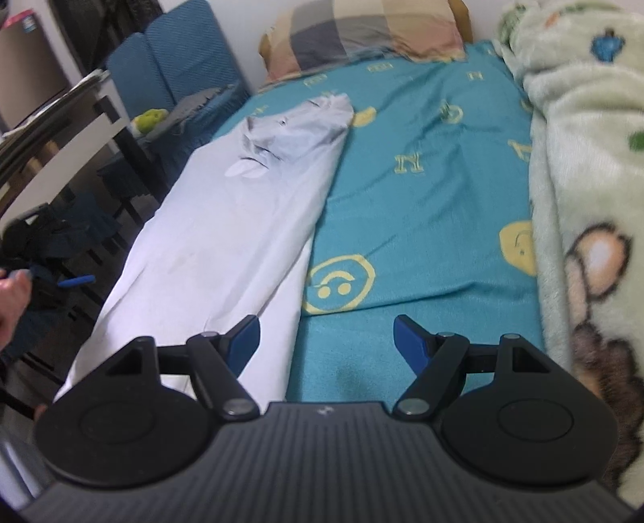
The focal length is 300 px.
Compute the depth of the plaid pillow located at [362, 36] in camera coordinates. Approx. 0.769 metres
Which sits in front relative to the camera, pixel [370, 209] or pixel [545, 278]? Pixel [545, 278]
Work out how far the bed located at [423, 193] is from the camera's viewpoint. Approx. 0.335 metres
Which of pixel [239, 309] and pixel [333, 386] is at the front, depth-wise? Pixel [333, 386]
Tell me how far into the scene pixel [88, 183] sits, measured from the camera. Approx. 1.148 metres
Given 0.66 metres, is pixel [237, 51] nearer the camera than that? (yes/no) No
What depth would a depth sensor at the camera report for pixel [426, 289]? Approx. 0.247 metres
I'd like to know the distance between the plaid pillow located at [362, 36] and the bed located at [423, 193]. Approx. 0.742 metres
